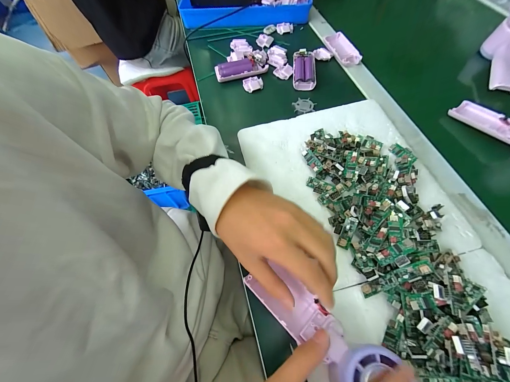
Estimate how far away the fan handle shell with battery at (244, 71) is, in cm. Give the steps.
Edge pixels: (216, 76), (268, 64)
Real span: about 11.0 cm
Span in pixels = sqrt((268 - 216)^2 + (76 - 64)^2) = 53 px
Focal length: about 220 px
Depth = focal length * real span / span in pixels = 220 * 11.0 / 53 = 45.7 cm
